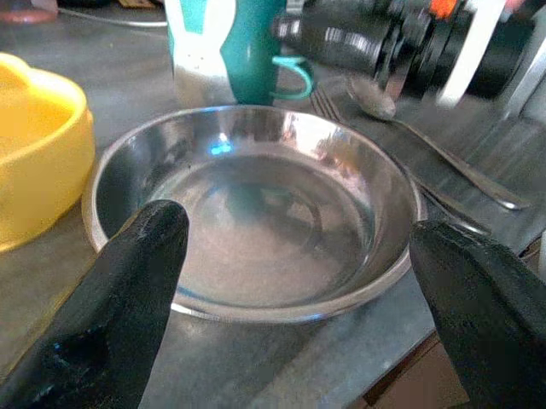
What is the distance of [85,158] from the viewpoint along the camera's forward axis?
15.9cm

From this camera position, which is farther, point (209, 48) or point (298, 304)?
point (209, 48)

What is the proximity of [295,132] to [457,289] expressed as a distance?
172 millimetres

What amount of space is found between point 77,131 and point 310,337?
13.6 centimetres

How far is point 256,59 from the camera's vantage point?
0.726 ft

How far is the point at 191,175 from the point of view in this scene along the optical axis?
20.8 centimetres

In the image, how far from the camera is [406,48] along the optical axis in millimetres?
175

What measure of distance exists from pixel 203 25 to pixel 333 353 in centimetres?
19.4

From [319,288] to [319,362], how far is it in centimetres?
3.4

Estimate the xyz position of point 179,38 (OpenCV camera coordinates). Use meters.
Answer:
(-0.062, -0.106, 0.221)

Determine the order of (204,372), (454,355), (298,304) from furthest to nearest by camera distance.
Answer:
(298,304)
(204,372)
(454,355)

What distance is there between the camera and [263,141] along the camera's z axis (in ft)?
0.766

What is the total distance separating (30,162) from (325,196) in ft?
0.484

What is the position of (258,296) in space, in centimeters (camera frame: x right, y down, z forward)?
(-0.8, 4.1, 15.5)

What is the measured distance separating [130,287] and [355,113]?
0.279 m

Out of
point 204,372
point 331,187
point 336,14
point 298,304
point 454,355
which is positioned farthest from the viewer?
point 331,187

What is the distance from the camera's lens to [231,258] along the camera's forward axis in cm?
17.1

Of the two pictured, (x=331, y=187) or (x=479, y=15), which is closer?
(x=479, y=15)

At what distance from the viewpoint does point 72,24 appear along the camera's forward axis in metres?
0.419

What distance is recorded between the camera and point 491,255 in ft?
0.241

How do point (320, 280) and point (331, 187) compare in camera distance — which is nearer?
point (320, 280)

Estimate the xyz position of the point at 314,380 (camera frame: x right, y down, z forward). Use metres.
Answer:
(0.015, 0.069, 0.135)

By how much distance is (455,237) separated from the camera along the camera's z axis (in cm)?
8.4
